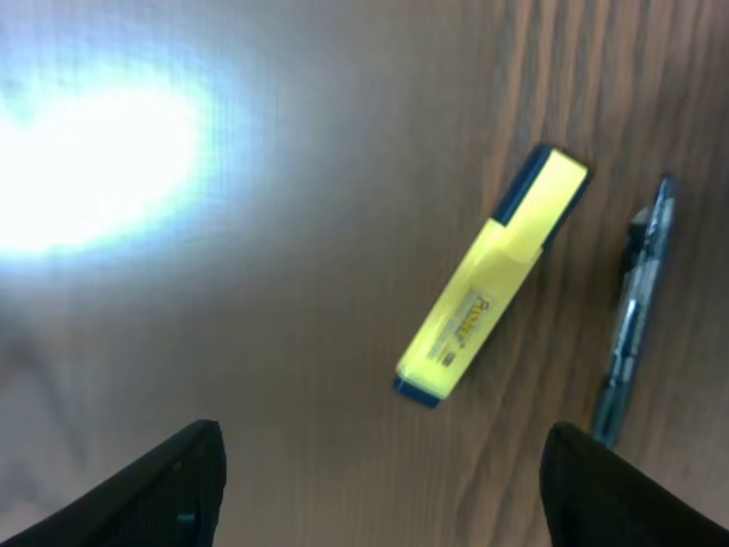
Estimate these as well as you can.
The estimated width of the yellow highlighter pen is 25 millimetres.
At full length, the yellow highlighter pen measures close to 115 millimetres.
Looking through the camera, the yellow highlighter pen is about 185 millimetres away.
